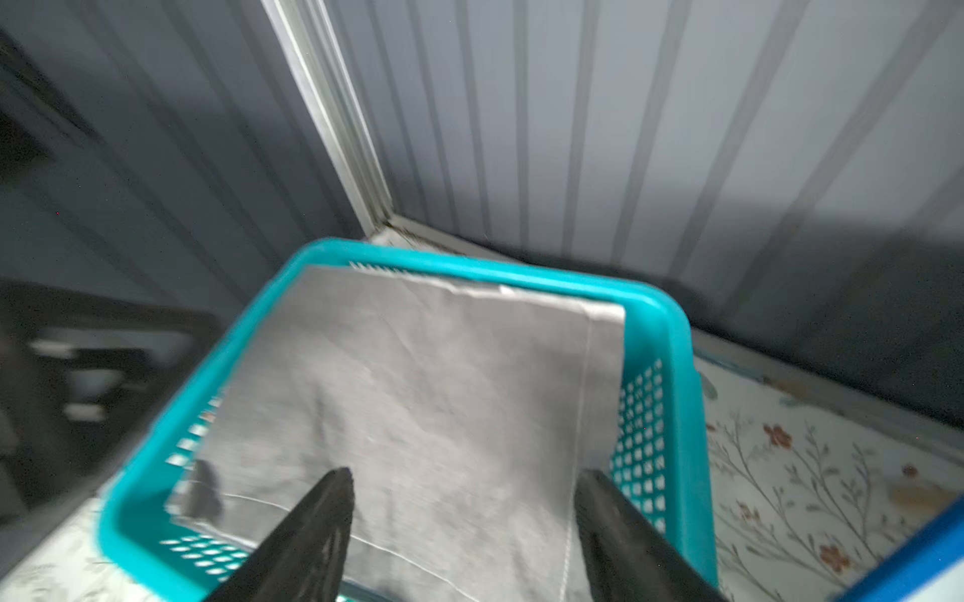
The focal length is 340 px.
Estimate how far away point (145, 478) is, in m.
0.217
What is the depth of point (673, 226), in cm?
30.7
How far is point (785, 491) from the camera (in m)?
0.257
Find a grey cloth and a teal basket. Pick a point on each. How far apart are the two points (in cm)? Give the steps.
Grey cloth: pixel (447, 387), depth ~ 24.0 cm
Teal basket: pixel (178, 561), depth ~ 19.9 cm
Offset in the image plane ~ 17.7 cm
Depth offset = 24.0 - 19.9 = 4.1 cm
Straight-line distance = sqrt(offset in the image plane**2 + depth offset**2) = sqrt(17.7**2 + 4.1**2) = 18.2 cm
